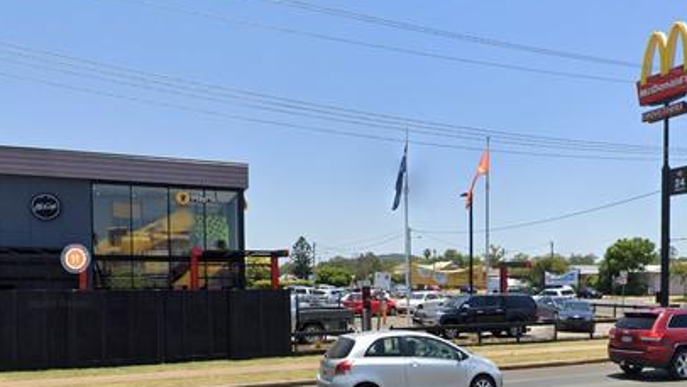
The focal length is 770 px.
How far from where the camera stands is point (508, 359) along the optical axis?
72.0 ft

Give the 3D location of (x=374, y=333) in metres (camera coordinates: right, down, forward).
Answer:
(0.56, 2.52, 13.63)

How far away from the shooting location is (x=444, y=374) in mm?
13582

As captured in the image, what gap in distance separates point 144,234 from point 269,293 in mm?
7084

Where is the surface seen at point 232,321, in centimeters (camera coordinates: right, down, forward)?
(-325, 379, 2262)

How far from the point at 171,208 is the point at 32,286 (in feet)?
17.9

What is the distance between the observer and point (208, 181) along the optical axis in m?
29.4

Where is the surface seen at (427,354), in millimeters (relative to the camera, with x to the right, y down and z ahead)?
(1515, 2909, 13715)

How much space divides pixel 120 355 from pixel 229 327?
312cm

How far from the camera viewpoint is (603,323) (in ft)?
125

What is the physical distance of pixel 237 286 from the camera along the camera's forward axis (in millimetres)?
29061

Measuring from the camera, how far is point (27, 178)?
87.4 ft

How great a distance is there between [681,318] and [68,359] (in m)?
15.7

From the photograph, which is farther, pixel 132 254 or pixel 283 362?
pixel 132 254

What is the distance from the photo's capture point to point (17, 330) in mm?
20230

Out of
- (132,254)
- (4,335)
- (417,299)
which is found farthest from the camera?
(417,299)

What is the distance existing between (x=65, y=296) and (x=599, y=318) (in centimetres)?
2721

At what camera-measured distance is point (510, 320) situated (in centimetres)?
3086

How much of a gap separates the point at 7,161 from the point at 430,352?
59.6ft

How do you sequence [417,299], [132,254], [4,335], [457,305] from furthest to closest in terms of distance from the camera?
1. [417,299]
2. [457,305]
3. [132,254]
4. [4,335]

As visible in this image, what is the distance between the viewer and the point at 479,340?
27.2 metres

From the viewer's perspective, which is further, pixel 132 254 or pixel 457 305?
pixel 457 305
